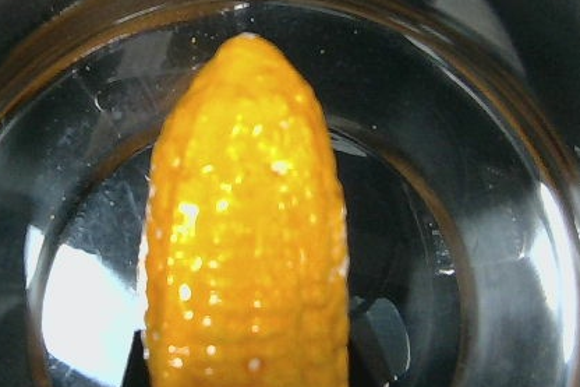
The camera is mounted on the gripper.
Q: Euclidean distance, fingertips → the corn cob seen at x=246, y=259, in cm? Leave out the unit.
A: 4.8
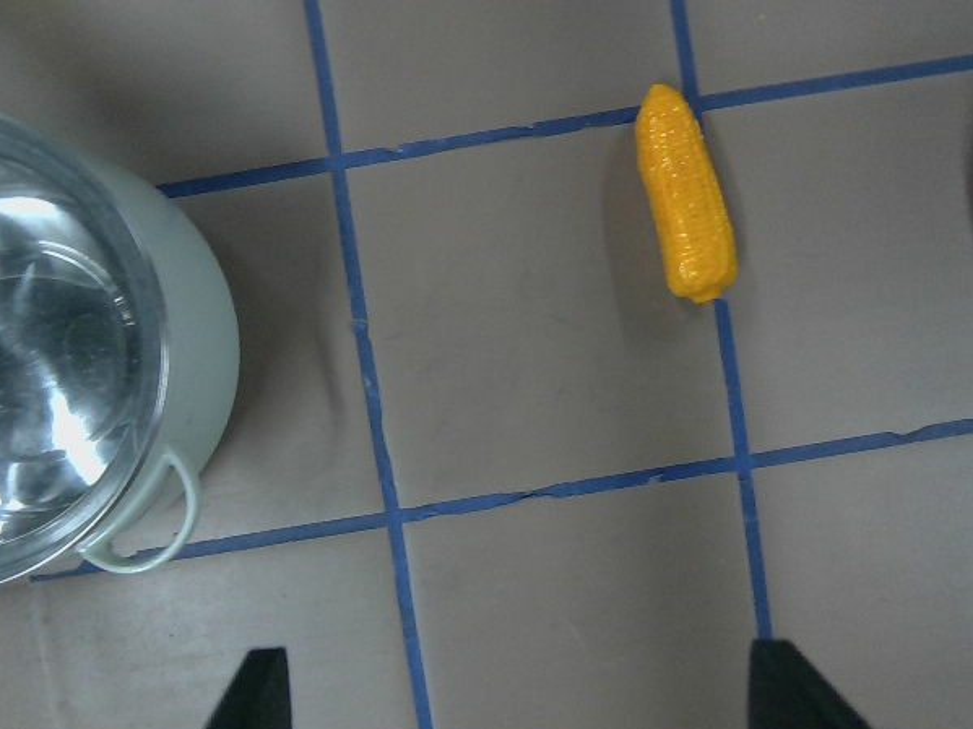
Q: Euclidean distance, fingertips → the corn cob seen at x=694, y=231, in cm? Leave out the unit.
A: 35.2
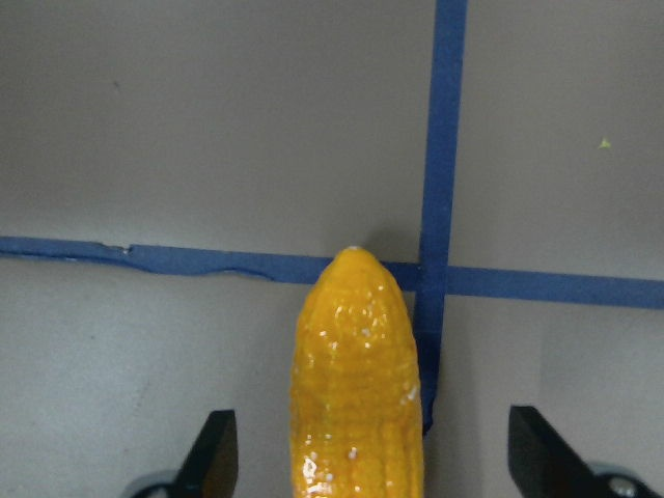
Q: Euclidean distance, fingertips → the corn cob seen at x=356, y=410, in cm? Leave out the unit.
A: 4.2
